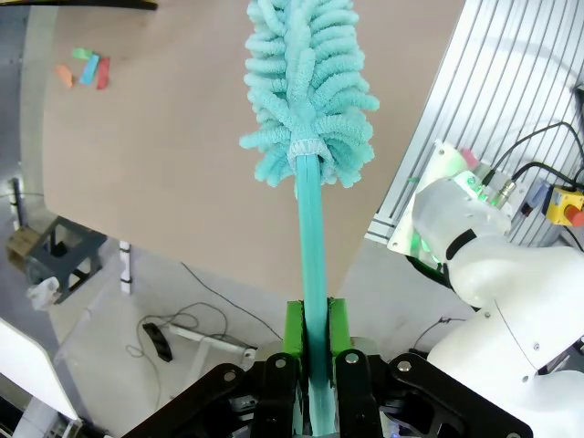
Relative to the camera, the spot at pixel (131, 75) sits at a depth of 411 millimetres.
Relative to the camera, the spot at pixel (551, 323) sits at a depth of 270 millimetres.
Relative to the camera, the spot at pixel (242, 287) sits at a depth of 1721 millimetres.
Relative to the camera, the spot at pixel (244, 349) sits at a depth of 1912 millimetres.
Relative to the camera, the spot at pixel (108, 176) sits at a depth of 492 millimetres.
